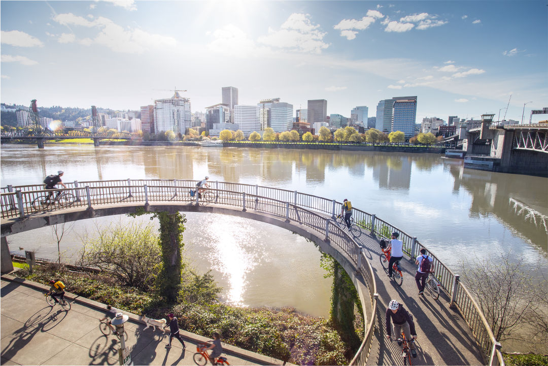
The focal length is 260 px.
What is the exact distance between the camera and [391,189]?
3284 centimetres

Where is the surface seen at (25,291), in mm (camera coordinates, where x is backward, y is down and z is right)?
(-10633, 4473, -10277)

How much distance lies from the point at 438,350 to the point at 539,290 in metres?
11.2

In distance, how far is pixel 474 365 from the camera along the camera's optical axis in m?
4.91

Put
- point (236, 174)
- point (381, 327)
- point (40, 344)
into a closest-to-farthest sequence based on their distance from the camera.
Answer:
point (381, 327) < point (40, 344) < point (236, 174)

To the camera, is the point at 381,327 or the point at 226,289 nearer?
the point at 381,327

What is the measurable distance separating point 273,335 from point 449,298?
5748 millimetres

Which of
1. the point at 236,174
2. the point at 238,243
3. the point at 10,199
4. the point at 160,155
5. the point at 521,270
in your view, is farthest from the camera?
the point at 160,155

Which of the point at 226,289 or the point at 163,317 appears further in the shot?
the point at 226,289

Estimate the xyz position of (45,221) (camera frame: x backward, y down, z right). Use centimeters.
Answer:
(-1030, 155, -912)

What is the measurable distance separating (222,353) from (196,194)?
6.99 metres

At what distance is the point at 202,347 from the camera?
301 inches

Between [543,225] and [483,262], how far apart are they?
1168 centimetres

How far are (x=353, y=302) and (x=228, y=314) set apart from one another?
500 cm

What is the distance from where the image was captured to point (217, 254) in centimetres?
1778

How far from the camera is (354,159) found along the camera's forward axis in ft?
221

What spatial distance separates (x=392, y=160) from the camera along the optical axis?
64.8 m

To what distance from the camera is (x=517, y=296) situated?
1073cm

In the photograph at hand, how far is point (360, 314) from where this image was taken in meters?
10.3

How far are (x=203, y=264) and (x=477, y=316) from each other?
568 inches

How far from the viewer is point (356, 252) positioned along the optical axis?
793 centimetres

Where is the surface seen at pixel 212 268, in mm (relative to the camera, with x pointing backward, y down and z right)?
(-16219, 5353, -3883)

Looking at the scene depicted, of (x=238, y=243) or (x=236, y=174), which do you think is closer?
(x=238, y=243)
